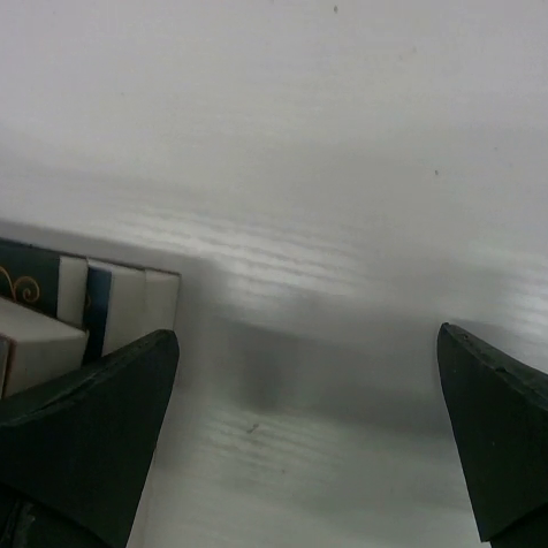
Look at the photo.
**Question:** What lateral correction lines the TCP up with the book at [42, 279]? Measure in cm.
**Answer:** left: 7.0 centimetres

